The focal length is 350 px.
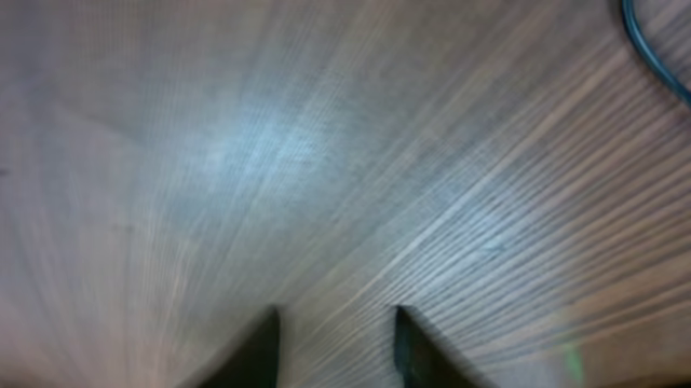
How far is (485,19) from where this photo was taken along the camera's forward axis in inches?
4.82

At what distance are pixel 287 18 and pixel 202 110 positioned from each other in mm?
67

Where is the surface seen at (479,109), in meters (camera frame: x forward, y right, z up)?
(0.144, 0.057, 0.035)

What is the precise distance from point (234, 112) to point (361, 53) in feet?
0.229

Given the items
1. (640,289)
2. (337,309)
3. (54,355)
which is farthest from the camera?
(54,355)

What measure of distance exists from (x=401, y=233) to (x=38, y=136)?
0.229 m

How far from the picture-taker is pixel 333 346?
12.35 inches

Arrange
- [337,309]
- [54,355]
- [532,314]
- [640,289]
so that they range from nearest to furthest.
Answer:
[640,289] → [532,314] → [337,309] → [54,355]

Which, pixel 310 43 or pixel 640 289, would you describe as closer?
pixel 310 43

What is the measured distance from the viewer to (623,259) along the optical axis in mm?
179

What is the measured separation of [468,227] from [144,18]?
183mm

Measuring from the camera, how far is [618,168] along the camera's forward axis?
0.148 meters

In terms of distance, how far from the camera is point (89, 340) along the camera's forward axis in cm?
45.5

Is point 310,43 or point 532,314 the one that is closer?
point 310,43

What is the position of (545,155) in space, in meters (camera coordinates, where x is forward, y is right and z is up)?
(0.151, 0.088, 0.016)

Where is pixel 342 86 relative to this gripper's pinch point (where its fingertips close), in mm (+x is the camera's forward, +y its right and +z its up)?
(56, 1, 81)

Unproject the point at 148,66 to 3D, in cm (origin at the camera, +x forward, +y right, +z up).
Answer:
(16.4, -9.1, 6.0)

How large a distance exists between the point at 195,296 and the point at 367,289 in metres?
0.162

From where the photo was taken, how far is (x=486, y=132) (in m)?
0.150

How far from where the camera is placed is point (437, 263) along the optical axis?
0.695 feet

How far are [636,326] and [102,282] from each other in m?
0.427

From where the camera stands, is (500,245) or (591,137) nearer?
(591,137)

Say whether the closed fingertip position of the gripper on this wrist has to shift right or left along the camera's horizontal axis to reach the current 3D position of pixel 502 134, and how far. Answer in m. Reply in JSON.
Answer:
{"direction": "right", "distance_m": 0.069}

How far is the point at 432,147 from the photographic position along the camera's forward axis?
0.526ft

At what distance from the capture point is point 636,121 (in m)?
0.133

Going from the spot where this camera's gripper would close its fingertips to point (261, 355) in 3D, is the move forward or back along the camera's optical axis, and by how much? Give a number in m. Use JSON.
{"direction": "back", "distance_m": 0.024}

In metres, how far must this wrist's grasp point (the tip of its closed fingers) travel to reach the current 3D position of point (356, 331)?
0.208
